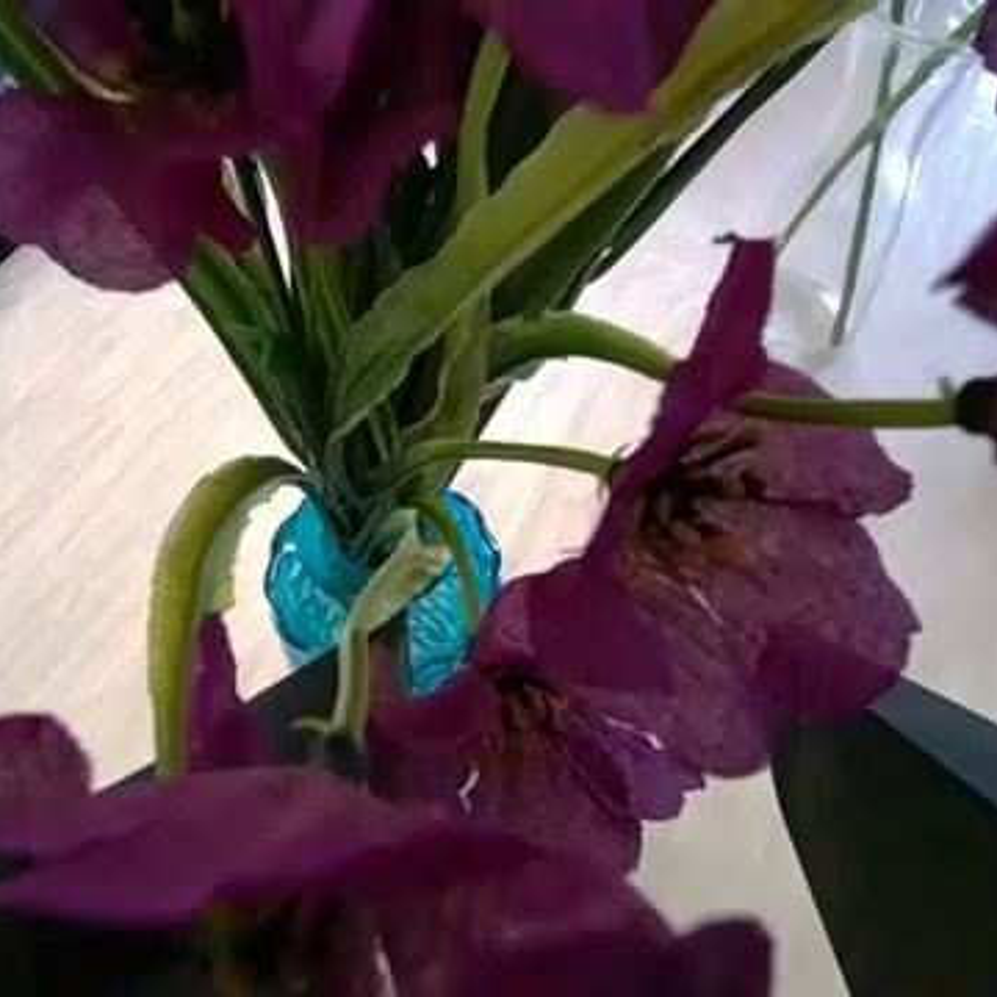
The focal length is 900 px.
**Report the green leaf at (594, 150)'s offset above or below the gripper's aim line in the gripper frame. Answer in inches.**
2.3 inches up

